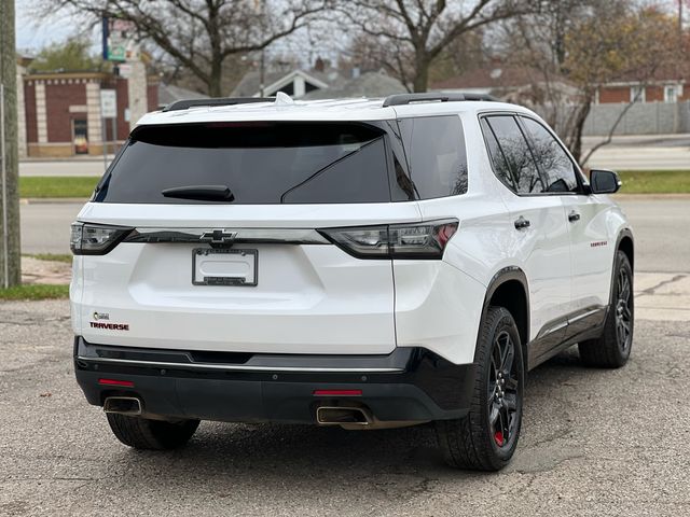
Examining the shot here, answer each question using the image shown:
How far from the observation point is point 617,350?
775 cm

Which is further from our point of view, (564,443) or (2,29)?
(2,29)

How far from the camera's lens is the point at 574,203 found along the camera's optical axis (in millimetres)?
6789

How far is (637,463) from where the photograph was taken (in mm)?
5504

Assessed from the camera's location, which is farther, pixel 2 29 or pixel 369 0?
pixel 369 0

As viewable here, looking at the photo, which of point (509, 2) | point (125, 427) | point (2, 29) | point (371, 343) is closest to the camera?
point (371, 343)

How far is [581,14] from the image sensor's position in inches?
1203

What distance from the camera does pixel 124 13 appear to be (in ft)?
102

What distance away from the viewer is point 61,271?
13.8m

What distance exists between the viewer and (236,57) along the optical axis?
7025 centimetres

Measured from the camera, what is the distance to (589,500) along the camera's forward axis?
195 inches

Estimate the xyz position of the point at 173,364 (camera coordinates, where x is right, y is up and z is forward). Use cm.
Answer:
(-76, -47, 492)

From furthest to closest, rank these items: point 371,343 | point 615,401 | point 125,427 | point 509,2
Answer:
point 509,2 → point 615,401 → point 125,427 → point 371,343

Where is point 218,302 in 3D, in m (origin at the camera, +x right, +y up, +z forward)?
(-0.55, -0.19, 4.87)

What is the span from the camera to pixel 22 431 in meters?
6.41

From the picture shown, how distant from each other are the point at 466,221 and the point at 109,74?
2728 inches

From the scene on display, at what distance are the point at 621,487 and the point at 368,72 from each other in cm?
7048

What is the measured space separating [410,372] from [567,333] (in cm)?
222

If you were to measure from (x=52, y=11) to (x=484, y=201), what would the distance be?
2764 cm

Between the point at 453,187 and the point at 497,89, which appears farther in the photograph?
the point at 497,89

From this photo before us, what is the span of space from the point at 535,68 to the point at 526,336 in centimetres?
2573

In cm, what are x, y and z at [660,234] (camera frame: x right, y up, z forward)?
(473, 36, 1677)

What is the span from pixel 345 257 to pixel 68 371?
157 inches
